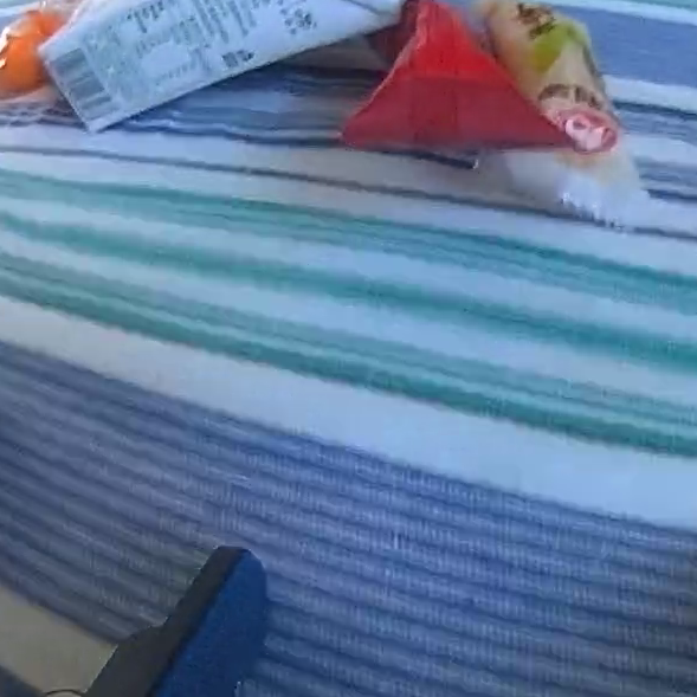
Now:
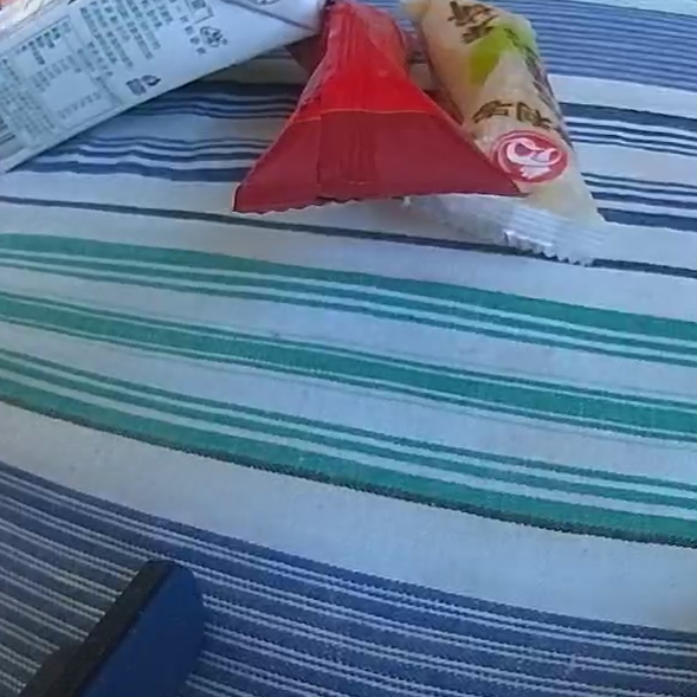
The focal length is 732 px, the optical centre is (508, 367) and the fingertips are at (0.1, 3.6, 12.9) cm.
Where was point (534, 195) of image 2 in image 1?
[588, 165]
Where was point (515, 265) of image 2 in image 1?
[567, 228]
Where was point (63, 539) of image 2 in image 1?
[147, 434]
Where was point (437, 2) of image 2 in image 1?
[504, 4]
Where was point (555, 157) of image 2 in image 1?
[607, 134]
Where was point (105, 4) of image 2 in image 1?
out of view
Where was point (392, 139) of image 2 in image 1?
[473, 101]
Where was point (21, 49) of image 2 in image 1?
[126, 17]
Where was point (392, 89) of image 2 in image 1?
[473, 62]
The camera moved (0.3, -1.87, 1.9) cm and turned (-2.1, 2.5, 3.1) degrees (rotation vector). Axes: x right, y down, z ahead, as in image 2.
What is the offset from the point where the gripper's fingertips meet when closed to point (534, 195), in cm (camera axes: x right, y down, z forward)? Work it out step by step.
In image 1: (588, 165)
Lens distortion: too large to triangulate
Estimated depth: about 14.3 cm
Right of the camera = (x - centre x) * depth / focal length = (534 - 508) * 14.3 / 732 = 0.5 cm
Down from the camera = (y - centre y) * depth / focal length = (195 - 367) * 14.3 / 732 = -3.4 cm
Offset = (right, down, depth) - fingertips = (0.5, -3.4, 14.3) - (0.1, 3.6, 12.9) = (0.4, -7.0, 1.4) cm
Between the fingers? no
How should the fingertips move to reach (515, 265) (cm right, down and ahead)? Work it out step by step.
In image 1: (567, 228)
Lens distortion: small
With the camera's turn undone = (567, 228) rotated by (2.1, -2.5, -3.1) degrees = (527, 198)
Shift in y = 198 - 265 = -67 px
Pixels from centre = 198 - 367 = -169 px
Depth = (focal length * move down - pixels from centre * move ahead) / shift = (732 * (-1.87) - (-169) * 1.9) / (-67) = (-1368.84 - (-321.1)) / (-67) = -1047.74 / (-67) = 15.6 cm
Right of the camera = (x - centre x) * depth / focal length = (515 - 508) * 15.6 / 732 = 0.1 cm
Down from the camera = (y - centre y) * depth / focal length = (265 - 367) * 15.6 / 732 = -2.2 cm
Offset = (right, down, depth) - fingertips = (0.1, -2.2, 15.6) - (0.1, 3.6, 12.9) = (0.0, -5.8, 2.7) cm
Between the fingers? no
